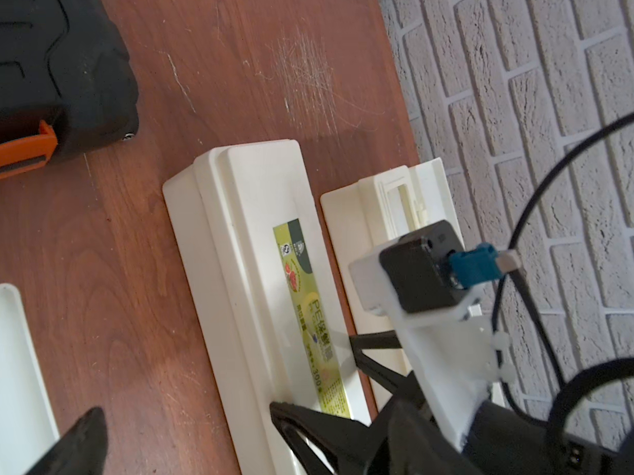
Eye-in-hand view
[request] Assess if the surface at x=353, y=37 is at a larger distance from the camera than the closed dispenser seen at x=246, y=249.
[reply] yes
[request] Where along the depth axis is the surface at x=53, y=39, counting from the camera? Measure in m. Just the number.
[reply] 0.144
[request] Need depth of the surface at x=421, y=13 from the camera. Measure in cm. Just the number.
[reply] 64.5
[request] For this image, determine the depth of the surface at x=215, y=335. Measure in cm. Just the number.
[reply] 26.0
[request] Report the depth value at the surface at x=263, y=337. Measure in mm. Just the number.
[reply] 230
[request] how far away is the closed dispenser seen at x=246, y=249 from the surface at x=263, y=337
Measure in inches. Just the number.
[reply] 2.2
